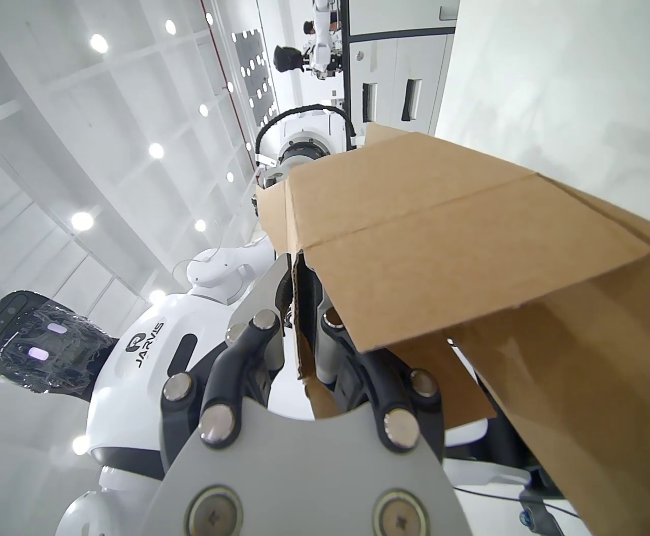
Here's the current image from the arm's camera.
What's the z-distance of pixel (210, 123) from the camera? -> About 5.27 meters.
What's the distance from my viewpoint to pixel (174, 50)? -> About 4.51 meters.
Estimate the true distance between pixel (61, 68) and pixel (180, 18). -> About 2.85 meters.
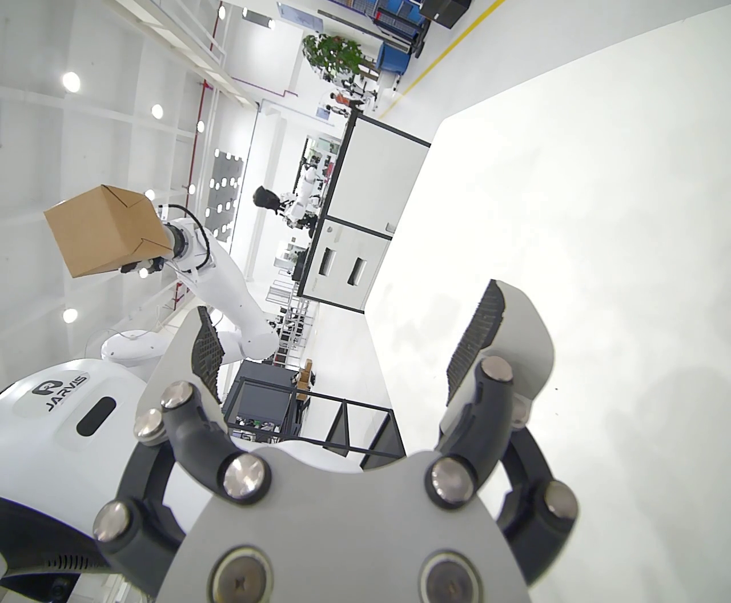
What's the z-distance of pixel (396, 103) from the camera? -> About 4.42 meters.
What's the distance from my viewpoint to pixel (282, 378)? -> About 4.93 meters.
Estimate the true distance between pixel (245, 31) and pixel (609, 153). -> About 7.23 meters.
